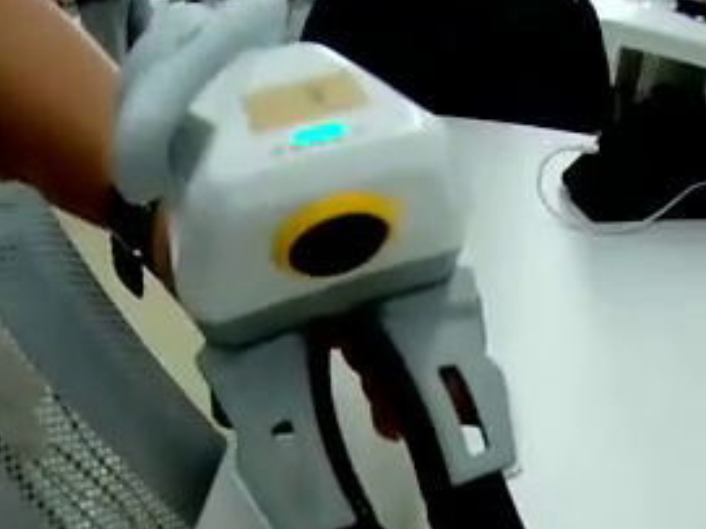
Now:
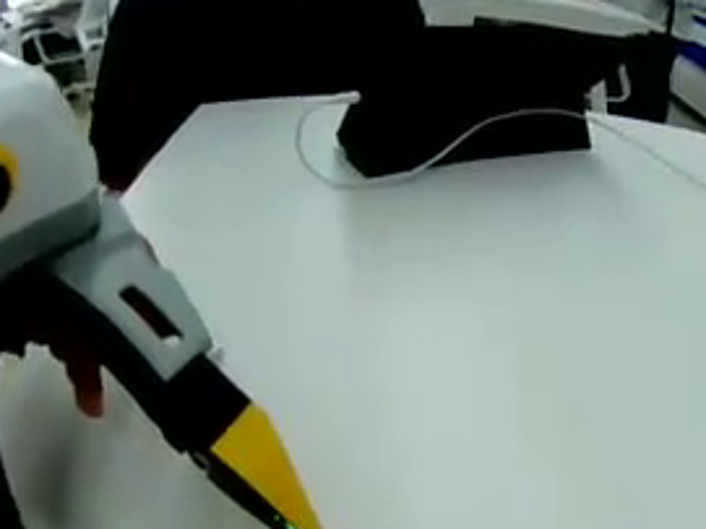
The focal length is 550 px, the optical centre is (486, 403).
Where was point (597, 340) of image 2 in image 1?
out of view
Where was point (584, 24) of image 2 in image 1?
out of view
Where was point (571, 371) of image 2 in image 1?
out of view
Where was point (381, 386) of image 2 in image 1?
[635, 422]
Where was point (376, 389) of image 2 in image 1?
[631, 424]
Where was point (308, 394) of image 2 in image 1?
[577, 420]
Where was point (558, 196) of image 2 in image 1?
out of view
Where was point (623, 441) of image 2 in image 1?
out of view
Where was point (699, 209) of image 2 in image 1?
out of view
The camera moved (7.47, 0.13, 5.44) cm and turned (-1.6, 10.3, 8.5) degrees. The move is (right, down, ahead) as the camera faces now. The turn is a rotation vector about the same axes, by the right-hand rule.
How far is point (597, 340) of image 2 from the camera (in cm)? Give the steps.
Same point in image 1: out of view, so can't triangulate
Estimated depth ≈ 28.7 cm
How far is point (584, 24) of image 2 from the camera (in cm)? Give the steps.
Same point in image 1: out of view, so can't triangulate
Estimated depth ≈ 158.3 cm
